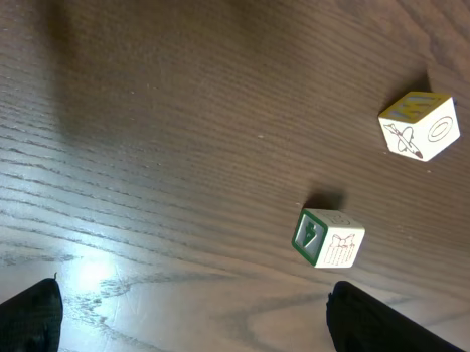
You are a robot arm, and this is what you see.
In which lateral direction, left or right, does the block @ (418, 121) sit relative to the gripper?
Right
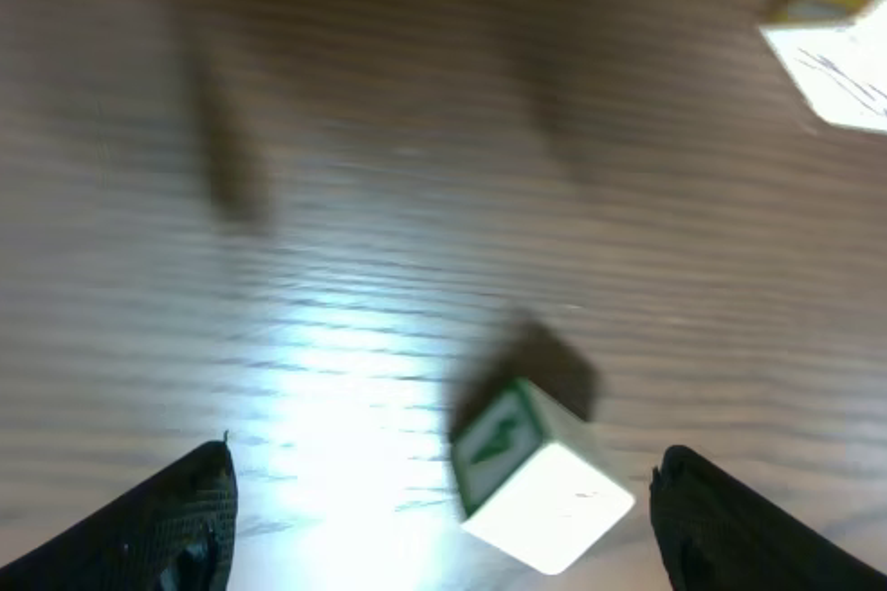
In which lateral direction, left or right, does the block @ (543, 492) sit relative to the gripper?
Right
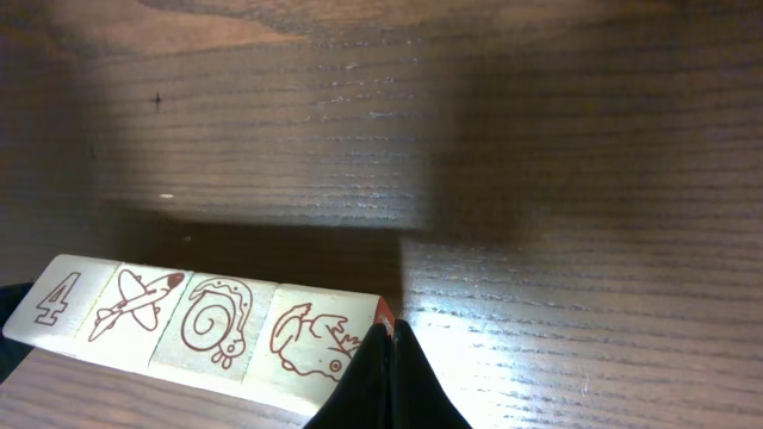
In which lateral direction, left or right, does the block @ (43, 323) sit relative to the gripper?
Left
